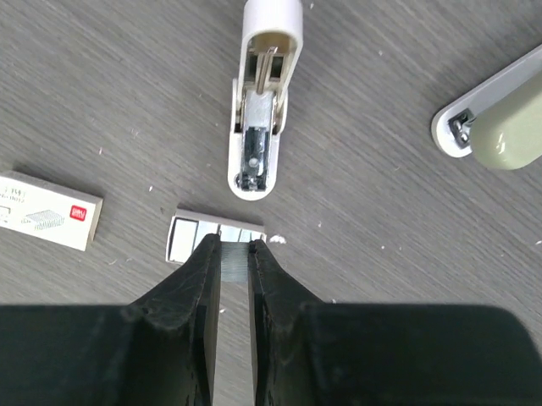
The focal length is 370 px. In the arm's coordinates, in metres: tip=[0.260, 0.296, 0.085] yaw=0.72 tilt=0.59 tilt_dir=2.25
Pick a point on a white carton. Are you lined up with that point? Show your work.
White carton: pixel (38, 209)
Spot straight below the gripper: (233, 197)
Offset right in the picture ≈ -0.108 m
Offset up in the picture ≈ -0.001 m
Picture right, in the arm's axes = (cos(yaw), sin(yaw)) = (cos(0.72), sin(0.72)) = (0.752, 0.659)
Picture up, in the arm's axes = (-sin(yaw), cos(yaw)) = (-0.659, 0.752)
Move = offset right · picture right + offset up · picture up = -0.108 · (0.752, 0.659) + (-0.001) · (-0.659, 0.752) = (-0.081, -0.072) m
Target = tip + move = (0.260, 0.296) + (-0.081, -0.072) = (0.179, 0.224) m
Length of the move = √((-0.081)² + (-0.072)²) = 0.108 m
Lined up (within 0.02 m)? 0.108 ≥ 0.02, so no
